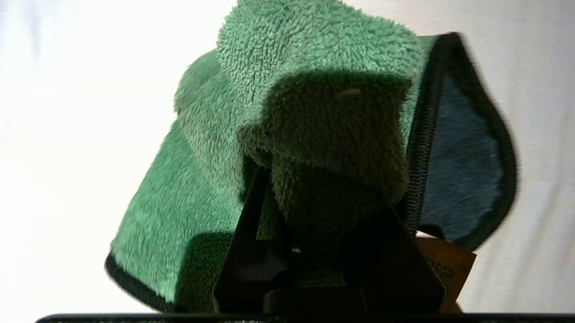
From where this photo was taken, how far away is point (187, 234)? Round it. Depth: 13 cm.
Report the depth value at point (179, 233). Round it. 13 cm from the camera.
